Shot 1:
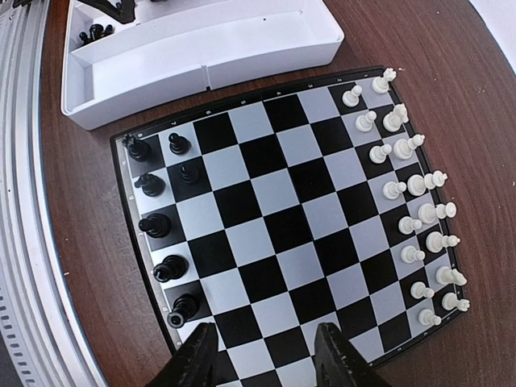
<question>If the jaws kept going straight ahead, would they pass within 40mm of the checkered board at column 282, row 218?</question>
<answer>Yes</answer>
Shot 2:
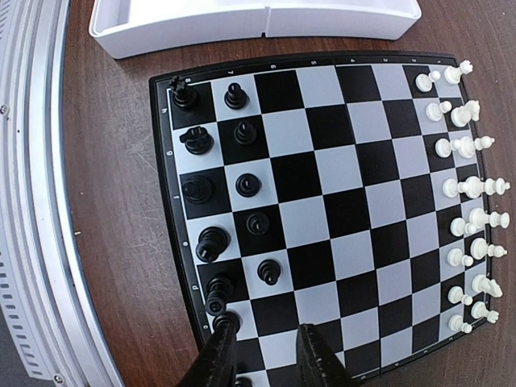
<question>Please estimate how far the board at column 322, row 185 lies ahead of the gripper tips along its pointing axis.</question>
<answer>111mm</answer>
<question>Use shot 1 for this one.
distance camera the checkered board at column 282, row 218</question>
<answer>216mm</answer>
